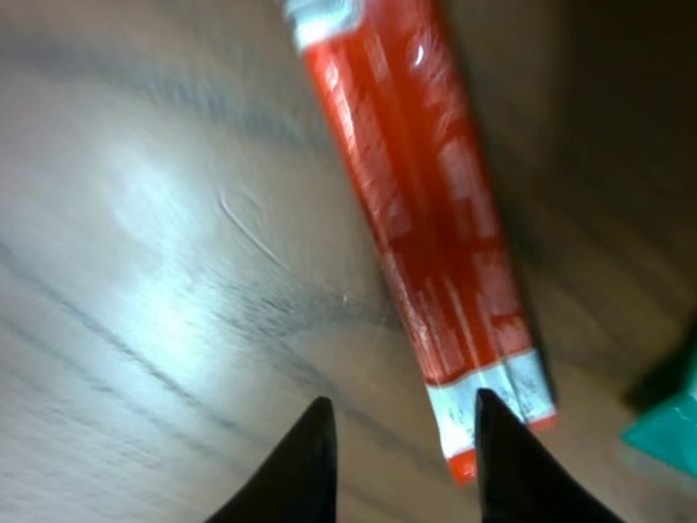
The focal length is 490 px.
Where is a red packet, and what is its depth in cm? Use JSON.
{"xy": [369, 34], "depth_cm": 10.2}
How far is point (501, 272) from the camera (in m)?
0.122
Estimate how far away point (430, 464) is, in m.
0.143
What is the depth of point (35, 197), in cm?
11.0
